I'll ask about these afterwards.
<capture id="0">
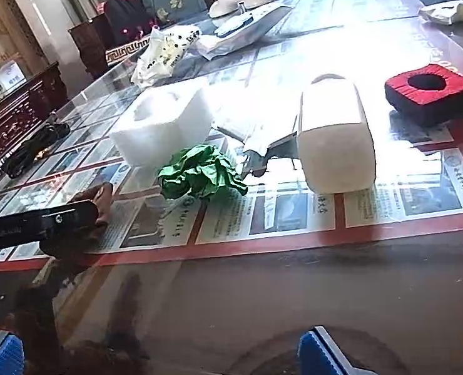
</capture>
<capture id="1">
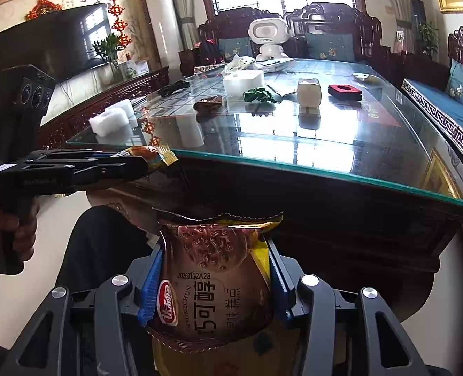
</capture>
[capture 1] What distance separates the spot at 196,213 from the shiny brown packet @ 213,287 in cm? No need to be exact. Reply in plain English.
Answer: The spot at 196,213 and the shiny brown packet @ 213,287 sit about 33 centimeters from each other.
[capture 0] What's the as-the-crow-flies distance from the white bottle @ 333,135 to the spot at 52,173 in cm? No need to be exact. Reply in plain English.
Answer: The white bottle @ 333,135 and the spot at 52,173 sit about 40 centimeters from each other.
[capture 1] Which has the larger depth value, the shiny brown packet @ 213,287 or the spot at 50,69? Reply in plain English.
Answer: From the camera's viewpoint, the farther of the shiny brown packet @ 213,287 and the spot at 50,69 is the spot at 50,69.
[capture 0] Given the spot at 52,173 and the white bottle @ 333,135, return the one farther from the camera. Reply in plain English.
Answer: Between the spot at 52,173 and the white bottle @ 333,135, the one lying at greater depth is the spot at 52,173.
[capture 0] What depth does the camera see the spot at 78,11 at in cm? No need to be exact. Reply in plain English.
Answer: Looking through the camera, the spot at 78,11 is about 243 centimeters away.
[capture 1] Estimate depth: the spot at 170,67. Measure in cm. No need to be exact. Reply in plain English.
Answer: Judging by eye, the spot at 170,67 is 233 centimeters from the camera.
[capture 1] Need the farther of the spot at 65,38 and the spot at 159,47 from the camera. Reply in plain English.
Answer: In terms of distance to the camera, between the spot at 65,38 and the spot at 159,47 the larger belongs to the spot at 159,47.
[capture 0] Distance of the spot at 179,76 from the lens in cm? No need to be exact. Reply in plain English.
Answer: The estimated depth of the spot at 179,76 from the camera is 67 centimeters.
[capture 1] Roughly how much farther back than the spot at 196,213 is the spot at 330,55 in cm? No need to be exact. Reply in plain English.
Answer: The depth of the spot at 330,55 exceeds that of the spot at 196,213 by 132 centimeters.
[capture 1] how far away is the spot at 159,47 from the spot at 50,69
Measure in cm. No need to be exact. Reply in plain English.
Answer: distance from the spot at 50,69 to the spot at 159,47 is roughly 149 centimeters
